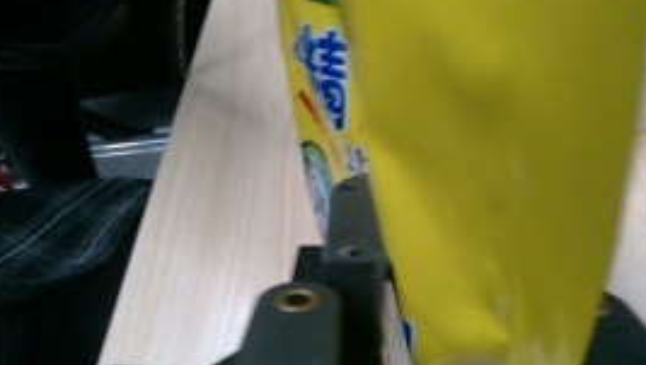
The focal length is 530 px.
Please determine how far apart the point at [44, 313] and the point at [122, 51] are.
[A] 1.475 m
[B] 2.282 m
[C] 0.954 m
C
Please determine how far apart the point at [296, 361] and the point at [56, 64] are.
[A] 0.212 m
[B] 0.344 m
B
Please determine how far apart the point at [359, 354] and the point at [168, 151] are.
[A] 0.193 m
[B] 0.279 m
B
Which has the larger distance to the camera, the point at [168, 151] or the point at [122, 51]?
[A] the point at [168, 151]
[B] the point at [122, 51]
B
Looking at this photo, what's the depth of the point at [296, 361]?
[A] 0.059 m
[B] 0.036 m
A
camera to the point at [44, 313] distance pls
[A] 0.306 m
[B] 0.156 m
A
